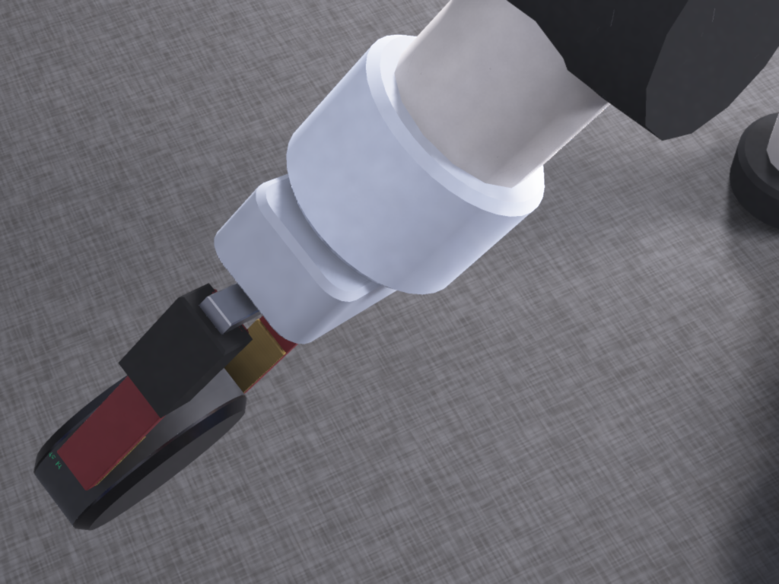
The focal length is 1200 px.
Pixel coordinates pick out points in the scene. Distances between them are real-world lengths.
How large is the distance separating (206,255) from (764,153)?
1.308 ft

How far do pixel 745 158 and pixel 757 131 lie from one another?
0.028 m

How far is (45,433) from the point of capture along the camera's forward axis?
0.756 metres

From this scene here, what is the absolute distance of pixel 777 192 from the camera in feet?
2.701

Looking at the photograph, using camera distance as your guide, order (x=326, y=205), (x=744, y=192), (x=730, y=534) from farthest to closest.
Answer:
(x=744, y=192) > (x=730, y=534) > (x=326, y=205)

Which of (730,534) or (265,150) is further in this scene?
(265,150)

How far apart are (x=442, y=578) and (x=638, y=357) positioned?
0.661 ft

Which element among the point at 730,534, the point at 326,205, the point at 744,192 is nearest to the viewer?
the point at 326,205

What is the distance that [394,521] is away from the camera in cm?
71.8

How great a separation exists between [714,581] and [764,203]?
0.279 meters

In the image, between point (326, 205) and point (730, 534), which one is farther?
point (730, 534)

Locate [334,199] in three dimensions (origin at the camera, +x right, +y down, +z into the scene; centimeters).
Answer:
(-1.7, -2.8, 36.1)

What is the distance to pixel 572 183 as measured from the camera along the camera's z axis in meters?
0.875

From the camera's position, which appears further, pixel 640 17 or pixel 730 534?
pixel 730 534

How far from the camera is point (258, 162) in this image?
89.1 centimetres

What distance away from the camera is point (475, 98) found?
337 mm

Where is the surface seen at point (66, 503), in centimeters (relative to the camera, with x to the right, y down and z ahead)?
(-12.4, 8.1, 45.9)

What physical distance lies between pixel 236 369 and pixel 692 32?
0.890ft

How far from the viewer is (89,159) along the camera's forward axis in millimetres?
895

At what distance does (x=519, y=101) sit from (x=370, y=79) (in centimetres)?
4.7

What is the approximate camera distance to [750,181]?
83.5 centimetres

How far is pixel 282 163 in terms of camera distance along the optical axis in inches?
35.05

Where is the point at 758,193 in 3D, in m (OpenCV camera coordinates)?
(0.256, -0.068, 0.833)
